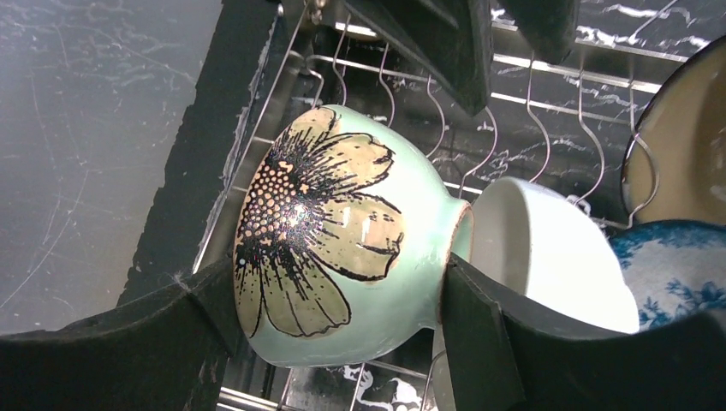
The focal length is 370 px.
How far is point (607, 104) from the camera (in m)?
0.332
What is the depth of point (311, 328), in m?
0.116
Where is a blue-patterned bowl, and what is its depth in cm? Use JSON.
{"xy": [669, 250], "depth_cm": 19.0}
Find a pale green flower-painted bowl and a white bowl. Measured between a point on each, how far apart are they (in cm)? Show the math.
Pale green flower-painted bowl: pixel (354, 226), depth ≈ 11.6 cm
White bowl: pixel (543, 253), depth ≈ 13.8 cm
Gap across the image ≈ 7.1 cm
Depth gap = 13.8 - 11.6 = 2.2 cm
Straight-line distance = sqrt(gap across the image^2 + depth gap^2) = sqrt(7.1^2 + 2.2^2) = 7.4 cm
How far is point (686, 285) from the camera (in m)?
0.197
